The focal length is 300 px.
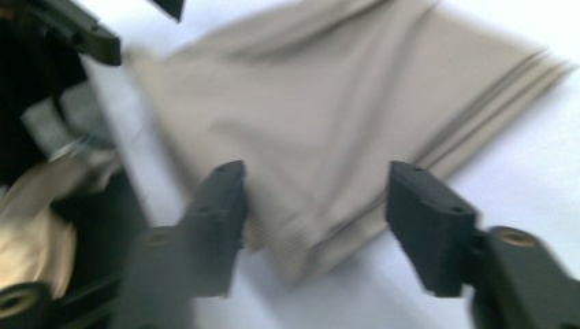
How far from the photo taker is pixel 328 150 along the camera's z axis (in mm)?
164

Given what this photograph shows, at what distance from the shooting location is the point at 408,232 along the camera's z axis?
0.08 meters

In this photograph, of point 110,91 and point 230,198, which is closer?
point 230,198

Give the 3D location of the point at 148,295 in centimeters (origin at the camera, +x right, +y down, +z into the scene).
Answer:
(-2.6, 2.4, 5.4)

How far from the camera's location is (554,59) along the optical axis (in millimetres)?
193

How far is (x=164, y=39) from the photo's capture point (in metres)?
0.29

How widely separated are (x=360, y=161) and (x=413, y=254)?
83 mm

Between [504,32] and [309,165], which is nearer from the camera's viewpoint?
[309,165]

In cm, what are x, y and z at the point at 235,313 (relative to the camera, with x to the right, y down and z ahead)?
(-2.5, 6.8, 13.5)

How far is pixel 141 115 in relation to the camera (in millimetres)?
222

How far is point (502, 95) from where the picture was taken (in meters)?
0.17

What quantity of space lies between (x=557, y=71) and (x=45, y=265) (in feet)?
1.21

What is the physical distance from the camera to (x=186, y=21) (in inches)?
11.84

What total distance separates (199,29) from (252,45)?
0.298 ft

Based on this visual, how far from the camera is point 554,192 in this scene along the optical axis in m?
0.14

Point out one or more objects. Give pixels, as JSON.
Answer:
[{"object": "cloth", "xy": [342, 103]}]

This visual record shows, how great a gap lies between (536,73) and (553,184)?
0.246 feet

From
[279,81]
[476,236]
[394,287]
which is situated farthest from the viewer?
[279,81]
